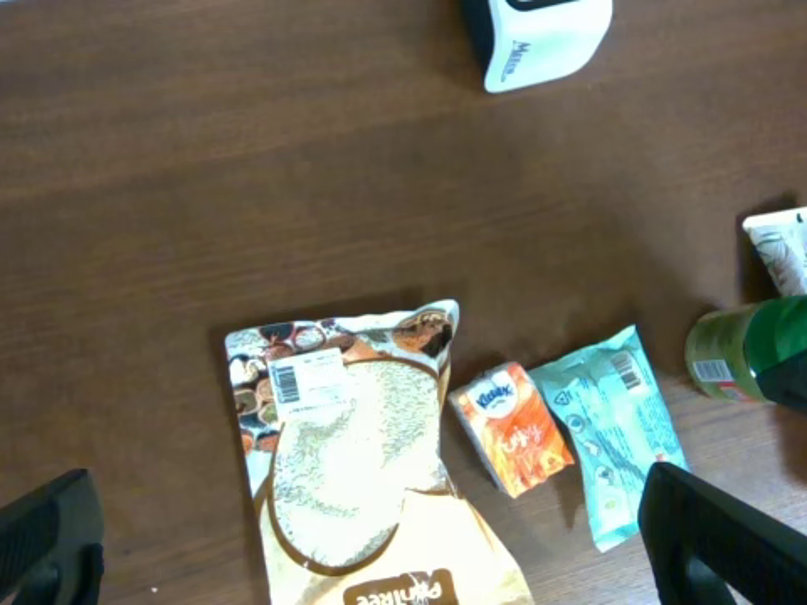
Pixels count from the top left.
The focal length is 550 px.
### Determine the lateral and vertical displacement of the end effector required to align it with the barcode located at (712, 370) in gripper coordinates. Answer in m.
To line the gripper up with the barcode located at (712, 370) in its own frame, it should move 0.229 m to the right and 0.130 m down.

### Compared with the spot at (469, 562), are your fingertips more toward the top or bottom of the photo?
The fingertips are nearer the top of the photo than the spot at (469, 562).

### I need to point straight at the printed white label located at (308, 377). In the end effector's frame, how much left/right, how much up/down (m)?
It's 0.043 m to the left and 0.128 m down.

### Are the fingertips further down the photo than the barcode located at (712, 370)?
Yes.

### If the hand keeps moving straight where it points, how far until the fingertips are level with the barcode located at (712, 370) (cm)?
About 24.0 cm along the axis.

